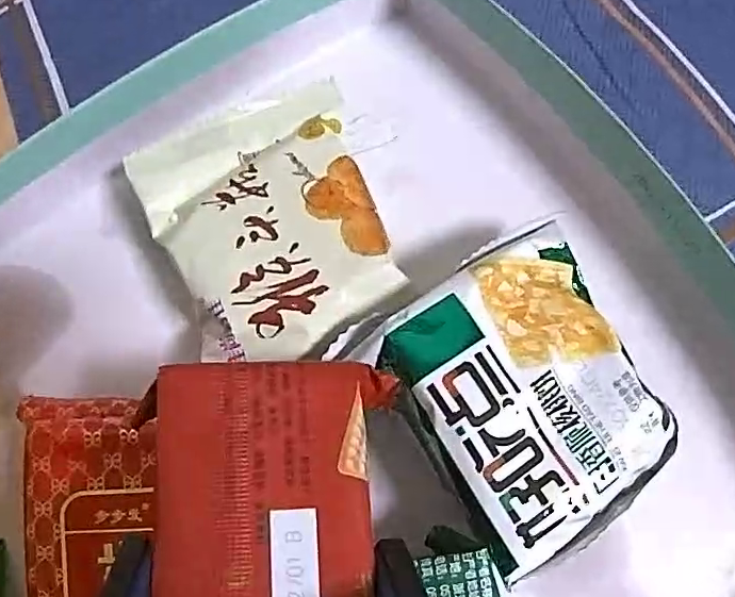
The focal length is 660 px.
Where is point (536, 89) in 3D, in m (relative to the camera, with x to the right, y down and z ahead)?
(0.050, -0.061, 0.179)

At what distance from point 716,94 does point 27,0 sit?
0.272 meters

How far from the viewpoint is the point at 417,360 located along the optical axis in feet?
0.443

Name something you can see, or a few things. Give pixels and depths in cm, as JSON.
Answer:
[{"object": "red patterned flat pack", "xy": [85, 484], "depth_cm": 14.2}, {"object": "white-and-green pillow bag", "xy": [543, 409], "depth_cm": 13.2}, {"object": "red packet", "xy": [266, 539], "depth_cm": 10.4}]

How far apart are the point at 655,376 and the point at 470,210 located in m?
0.068

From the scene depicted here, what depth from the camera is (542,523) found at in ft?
0.411

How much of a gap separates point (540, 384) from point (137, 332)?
10.8 centimetres

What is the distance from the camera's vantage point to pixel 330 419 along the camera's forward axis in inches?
4.61

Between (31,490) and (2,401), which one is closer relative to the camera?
(31,490)

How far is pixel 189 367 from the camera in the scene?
11.8cm

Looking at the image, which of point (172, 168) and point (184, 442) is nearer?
point (184, 442)

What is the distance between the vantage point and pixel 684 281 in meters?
0.160

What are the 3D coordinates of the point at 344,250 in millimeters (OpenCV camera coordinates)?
(-5, -11, 155)

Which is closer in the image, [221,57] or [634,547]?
[634,547]

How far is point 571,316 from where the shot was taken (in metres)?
0.140

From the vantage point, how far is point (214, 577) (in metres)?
0.099

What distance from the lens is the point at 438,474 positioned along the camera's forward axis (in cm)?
15.5

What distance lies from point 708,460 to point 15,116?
25.1 cm
